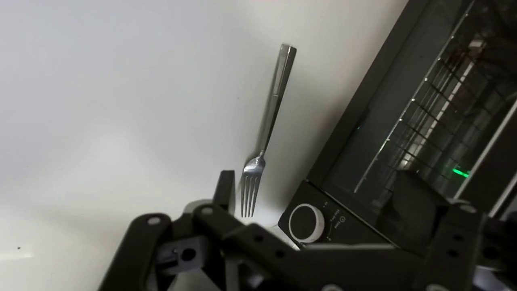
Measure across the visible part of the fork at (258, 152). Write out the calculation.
Physical span ≈ 21.5 cm
Endpoints: (242, 215), (286, 44)
Span in pixels = sqrt((286 - 242)^2 + (215 - 44)^2) = 177 px
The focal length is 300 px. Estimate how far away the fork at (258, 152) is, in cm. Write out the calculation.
Distance from the camera = focal length * physical span / span in pixels = 300 * 21.5 / 177 = 36.4 cm
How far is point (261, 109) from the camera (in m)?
0.342
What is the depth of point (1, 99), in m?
0.244
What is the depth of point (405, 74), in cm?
33.1
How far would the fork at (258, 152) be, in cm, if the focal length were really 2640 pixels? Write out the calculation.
Distance from the camera = focal length * physical span / span in pixels = 2640 * 21.5 / 177 = 320.7 cm
